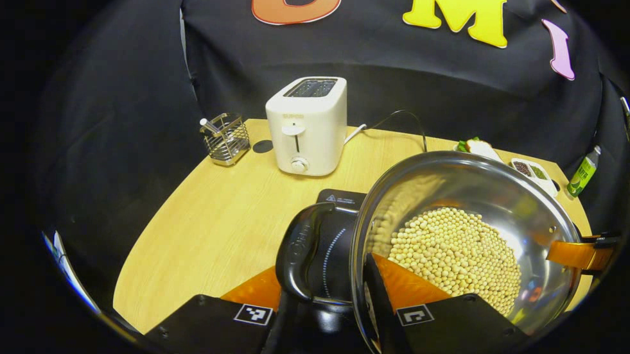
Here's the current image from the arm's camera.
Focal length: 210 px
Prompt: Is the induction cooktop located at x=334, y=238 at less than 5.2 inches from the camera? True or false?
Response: false

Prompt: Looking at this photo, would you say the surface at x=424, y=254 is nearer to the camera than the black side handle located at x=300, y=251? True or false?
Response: false

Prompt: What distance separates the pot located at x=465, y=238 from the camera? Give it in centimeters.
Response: Looks like 16.5 centimeters.

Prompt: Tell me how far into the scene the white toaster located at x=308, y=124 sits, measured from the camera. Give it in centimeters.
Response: Roughly 30.8 centimeters.

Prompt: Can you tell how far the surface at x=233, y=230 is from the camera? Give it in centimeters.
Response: That's 30.5 centimeters.

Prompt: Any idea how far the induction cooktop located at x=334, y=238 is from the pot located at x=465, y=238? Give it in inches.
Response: They're about 6.1 inches apart.

